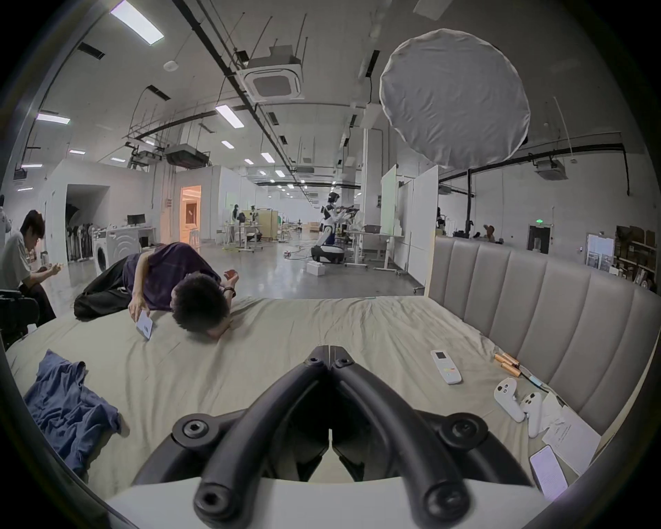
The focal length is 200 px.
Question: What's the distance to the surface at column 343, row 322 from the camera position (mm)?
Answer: Depth: 739 millimetres.

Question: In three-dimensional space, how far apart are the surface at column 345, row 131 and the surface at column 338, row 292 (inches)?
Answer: 229.9 inches

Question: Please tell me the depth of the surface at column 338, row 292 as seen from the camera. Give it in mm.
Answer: Its depth is about 2548 millimetres.

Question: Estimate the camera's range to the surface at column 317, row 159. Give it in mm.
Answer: About 7058 millimetres from the camera.

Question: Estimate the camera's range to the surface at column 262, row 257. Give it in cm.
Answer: Its depth is about 453.8 centimetres.

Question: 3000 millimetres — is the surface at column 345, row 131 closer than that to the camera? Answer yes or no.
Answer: No

